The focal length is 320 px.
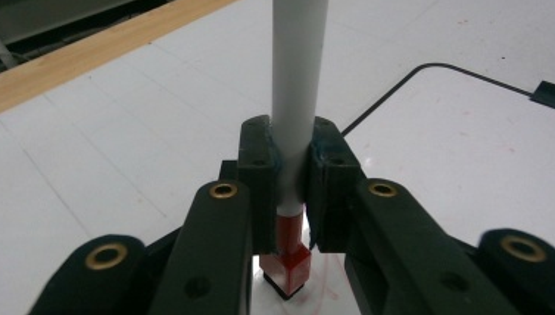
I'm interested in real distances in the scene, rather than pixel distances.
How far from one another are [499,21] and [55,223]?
342 mm

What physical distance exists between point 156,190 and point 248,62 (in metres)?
0.124

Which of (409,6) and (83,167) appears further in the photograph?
(409,6)

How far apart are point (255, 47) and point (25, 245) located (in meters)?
0.195

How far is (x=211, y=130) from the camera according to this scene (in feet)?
0.623

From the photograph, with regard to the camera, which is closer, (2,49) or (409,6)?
(409,6)

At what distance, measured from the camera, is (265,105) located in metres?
0.204

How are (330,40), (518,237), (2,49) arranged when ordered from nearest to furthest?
(518,237)
(330,40)
(2,49)

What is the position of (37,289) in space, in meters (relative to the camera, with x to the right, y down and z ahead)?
(-0.101, 0.055, 0.128)

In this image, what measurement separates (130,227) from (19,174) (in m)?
0.081

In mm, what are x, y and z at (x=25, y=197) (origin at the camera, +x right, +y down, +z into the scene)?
(-131, 21, 160)

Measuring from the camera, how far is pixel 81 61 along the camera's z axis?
0.280 m

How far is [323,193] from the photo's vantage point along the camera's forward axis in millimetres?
82

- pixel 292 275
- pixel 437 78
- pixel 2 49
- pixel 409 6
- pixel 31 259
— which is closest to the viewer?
pixel 292 275

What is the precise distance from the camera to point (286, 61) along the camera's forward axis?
0.080 meters

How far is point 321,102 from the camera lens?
20.4cm

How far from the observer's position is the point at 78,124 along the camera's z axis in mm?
198

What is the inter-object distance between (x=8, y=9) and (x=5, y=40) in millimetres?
110

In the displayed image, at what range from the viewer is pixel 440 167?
0.161 meters

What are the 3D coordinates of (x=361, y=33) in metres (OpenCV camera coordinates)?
(0.068, -0.100, 0.261)

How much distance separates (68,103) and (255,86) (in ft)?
0.420

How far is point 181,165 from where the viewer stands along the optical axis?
0.172m
